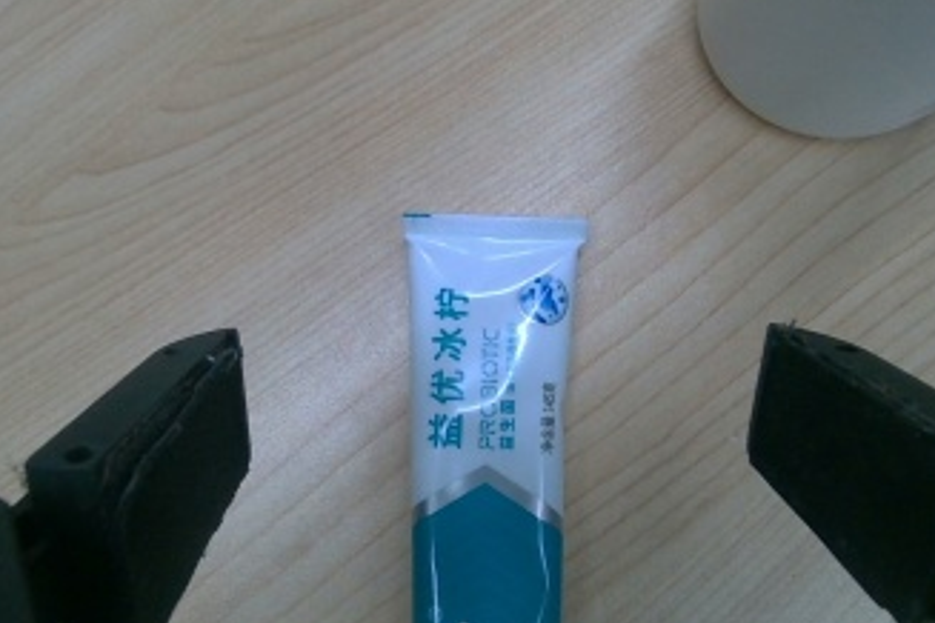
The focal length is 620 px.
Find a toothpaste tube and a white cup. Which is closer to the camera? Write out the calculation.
Toothpaste tube: pixel (490, 264), depth ≈ 15.3 cm
White cup: pixel (842, 55), depth ≈ 12.7 cm
Comparison: 12.7 < 15.3
Answer: white cup
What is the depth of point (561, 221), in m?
0.156
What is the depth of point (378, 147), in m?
0.172
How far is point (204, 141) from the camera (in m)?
0.177
